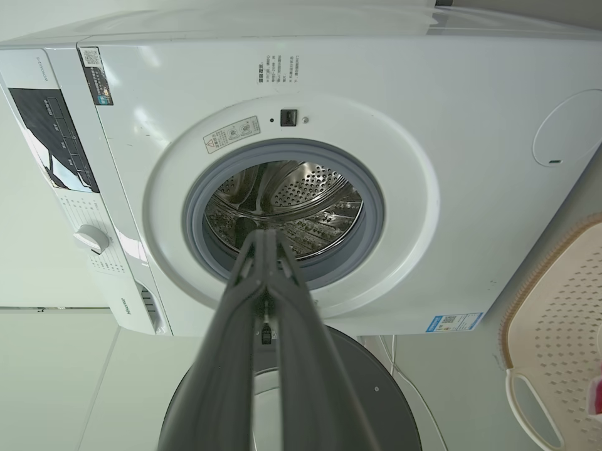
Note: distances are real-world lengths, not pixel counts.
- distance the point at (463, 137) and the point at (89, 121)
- ~19.6 inches
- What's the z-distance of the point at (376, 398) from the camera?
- ~23.6 inches
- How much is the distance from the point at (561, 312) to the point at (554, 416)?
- ~5.8 inches
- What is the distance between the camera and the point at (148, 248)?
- ~20.2 inches
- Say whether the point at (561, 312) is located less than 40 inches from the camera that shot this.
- Yes
